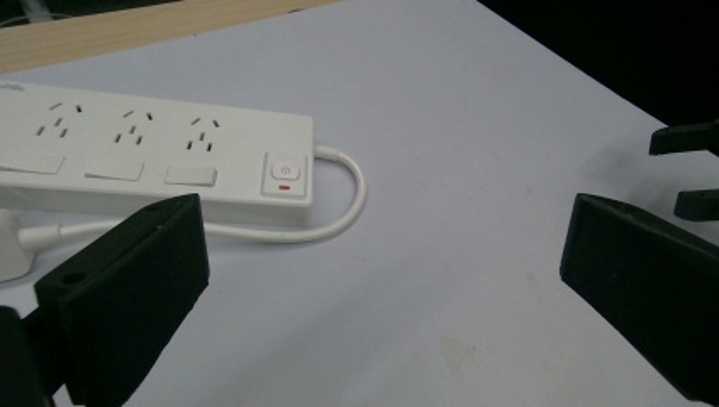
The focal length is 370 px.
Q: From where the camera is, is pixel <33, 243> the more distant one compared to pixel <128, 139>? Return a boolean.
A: False
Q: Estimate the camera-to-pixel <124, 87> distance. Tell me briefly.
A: The camera is 29.9 cm from pixel <124, 87>.
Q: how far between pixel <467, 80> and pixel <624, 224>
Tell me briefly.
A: About 35.9 cm.
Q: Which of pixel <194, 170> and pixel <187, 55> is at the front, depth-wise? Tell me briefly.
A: That would be pixel <194, 170>.
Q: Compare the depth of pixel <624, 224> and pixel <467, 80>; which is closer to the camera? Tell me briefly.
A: Pretty sure it's pixel <624, 224>.
